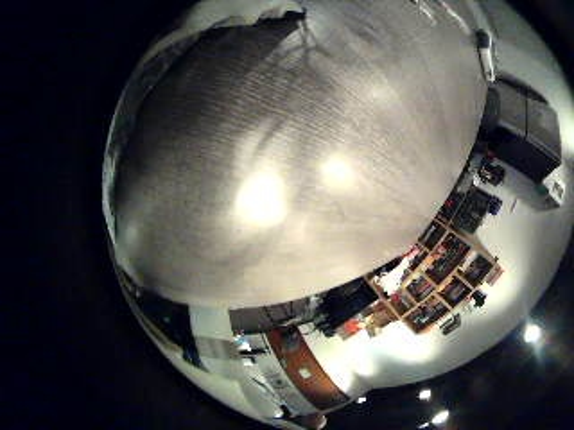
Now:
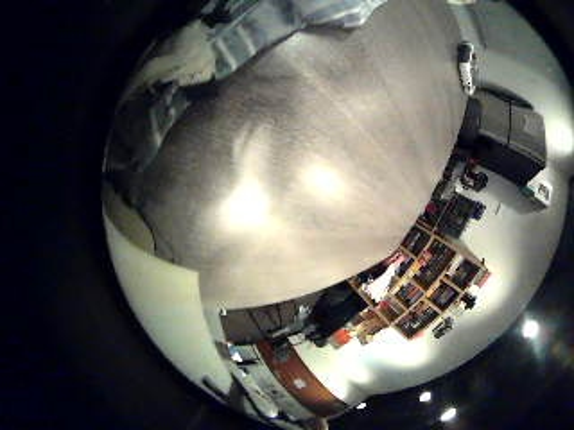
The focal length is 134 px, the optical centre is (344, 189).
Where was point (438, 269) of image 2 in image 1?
[451, 264]
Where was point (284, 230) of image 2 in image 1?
[301, 223]
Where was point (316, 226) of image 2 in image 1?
[337, 219]
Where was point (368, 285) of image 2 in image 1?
[381, 278]
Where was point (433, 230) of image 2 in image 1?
[448, 223]
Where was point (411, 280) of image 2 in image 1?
[424, 274]
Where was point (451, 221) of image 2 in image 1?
[467, 215]
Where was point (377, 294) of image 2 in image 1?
[389, 287]
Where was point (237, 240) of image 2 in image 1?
[247, 236]
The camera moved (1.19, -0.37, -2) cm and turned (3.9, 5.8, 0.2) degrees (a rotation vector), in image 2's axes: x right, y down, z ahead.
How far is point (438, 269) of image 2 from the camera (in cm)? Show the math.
In image 1: (451, 264)
Lens distortion: too large to triangulate
Estimated depth ≈ 145.0 cm
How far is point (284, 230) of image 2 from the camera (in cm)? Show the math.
In image 1: (301, 223)
Lens distortion: small
Without the rotation = (301, 223) rotated by (-3.9, -5.8, -0.2) degrees = (285, 235)
Disparity in y = 235 − 230 = 5 px, too small to triangulate
Estimated depth ≈ 13.0 cm
